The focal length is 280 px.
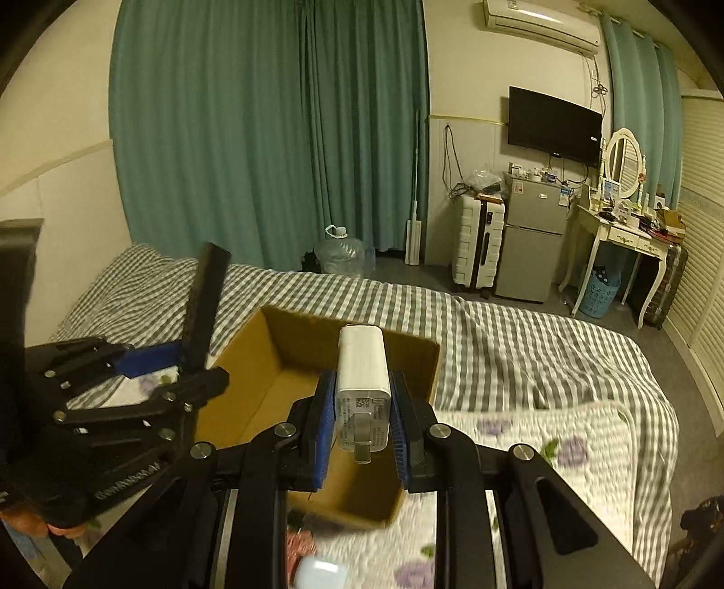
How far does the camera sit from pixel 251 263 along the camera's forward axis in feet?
4.950

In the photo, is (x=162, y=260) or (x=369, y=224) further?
(x=369, y=224)

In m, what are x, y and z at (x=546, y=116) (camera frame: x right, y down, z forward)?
(1.193, -1.209, 1.188)

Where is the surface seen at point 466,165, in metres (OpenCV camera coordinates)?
(0.711, -0.935, 1.629)

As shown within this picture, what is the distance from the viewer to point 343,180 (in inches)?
79.20

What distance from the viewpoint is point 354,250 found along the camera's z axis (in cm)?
155.7

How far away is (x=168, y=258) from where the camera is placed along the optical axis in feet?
2.528

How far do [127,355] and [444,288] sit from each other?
186.6 centimetres

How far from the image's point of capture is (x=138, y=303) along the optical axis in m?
0.485

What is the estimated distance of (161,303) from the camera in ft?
1.614

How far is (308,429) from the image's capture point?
0.248ft

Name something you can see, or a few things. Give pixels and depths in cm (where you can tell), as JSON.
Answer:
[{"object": "pale blue case", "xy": [317, 571]}, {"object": "floral quilt", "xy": [566, 453], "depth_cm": 22.4}, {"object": "white charger plug", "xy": [362, 376], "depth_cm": 10.3}]

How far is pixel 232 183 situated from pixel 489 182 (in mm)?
1405

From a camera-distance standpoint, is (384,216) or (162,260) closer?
(162,260)

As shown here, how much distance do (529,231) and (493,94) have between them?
3.150ft

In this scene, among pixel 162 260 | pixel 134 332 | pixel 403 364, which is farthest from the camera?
pixel 162 260

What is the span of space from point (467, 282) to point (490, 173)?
2.305 feet

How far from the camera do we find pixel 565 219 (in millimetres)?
1279
